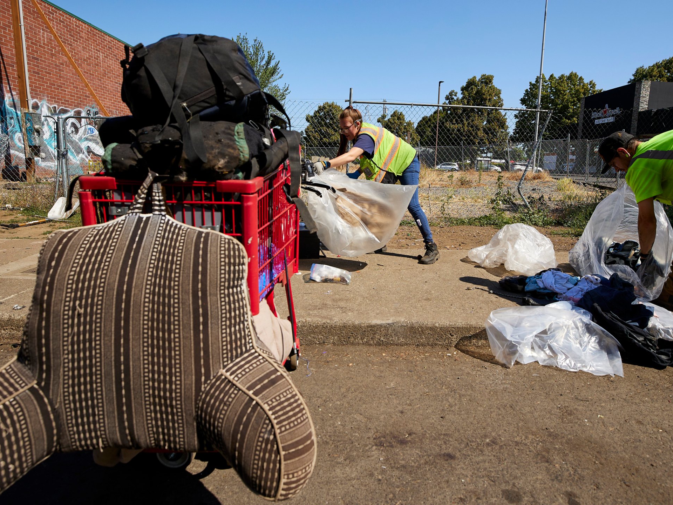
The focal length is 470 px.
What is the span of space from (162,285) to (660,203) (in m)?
3.88

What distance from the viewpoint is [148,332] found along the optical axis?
1.26 m

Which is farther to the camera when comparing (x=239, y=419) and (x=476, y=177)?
(x=476, y=177)

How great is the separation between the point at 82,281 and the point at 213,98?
3.10 ft

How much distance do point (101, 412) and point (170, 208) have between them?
82 cm

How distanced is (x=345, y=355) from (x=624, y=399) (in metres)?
1.69

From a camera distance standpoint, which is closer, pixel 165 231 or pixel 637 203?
pixel 165 231

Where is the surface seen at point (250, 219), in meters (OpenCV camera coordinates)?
(-0.33, -0.12, 1.76)

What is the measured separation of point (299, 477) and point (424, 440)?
1.19 metres

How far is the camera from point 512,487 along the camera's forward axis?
1.91 m

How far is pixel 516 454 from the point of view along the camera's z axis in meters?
2.12

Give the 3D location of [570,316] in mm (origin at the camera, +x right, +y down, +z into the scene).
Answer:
(1584, 432, 3121)

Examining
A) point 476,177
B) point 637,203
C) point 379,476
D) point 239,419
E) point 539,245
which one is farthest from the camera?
point 476,177

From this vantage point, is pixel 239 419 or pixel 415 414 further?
pixel 415 414

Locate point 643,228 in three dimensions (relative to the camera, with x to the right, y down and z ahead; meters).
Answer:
(2.25, -0.18, 3.37)

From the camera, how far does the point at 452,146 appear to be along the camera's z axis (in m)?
9.57

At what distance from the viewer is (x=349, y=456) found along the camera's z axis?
2111 millimetres

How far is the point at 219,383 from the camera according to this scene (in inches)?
48.8

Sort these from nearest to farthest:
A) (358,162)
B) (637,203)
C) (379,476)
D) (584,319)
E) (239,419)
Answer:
(239,419) < (379,476) < (584,319) < (637,203) < (358,162)

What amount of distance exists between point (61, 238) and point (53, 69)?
53.9 feet

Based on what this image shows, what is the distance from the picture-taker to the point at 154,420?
4.14ft

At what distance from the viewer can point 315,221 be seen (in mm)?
4461

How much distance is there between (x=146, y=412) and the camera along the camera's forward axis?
126 centimetres
